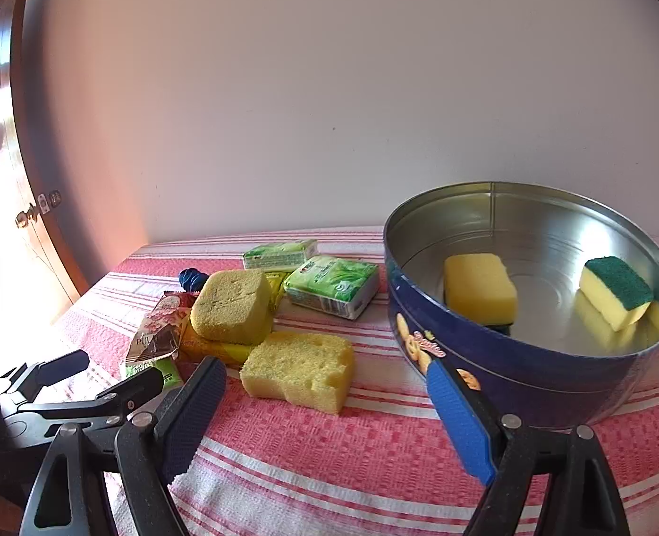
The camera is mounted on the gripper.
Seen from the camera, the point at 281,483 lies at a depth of 124 mm.
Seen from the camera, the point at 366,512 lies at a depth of 104 mm.
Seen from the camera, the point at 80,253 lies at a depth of 715 mm.
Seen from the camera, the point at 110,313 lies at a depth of 317 mm.
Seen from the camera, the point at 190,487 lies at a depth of 121 mm.
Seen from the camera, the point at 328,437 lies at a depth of 147 mm.
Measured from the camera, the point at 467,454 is 66 mm away.
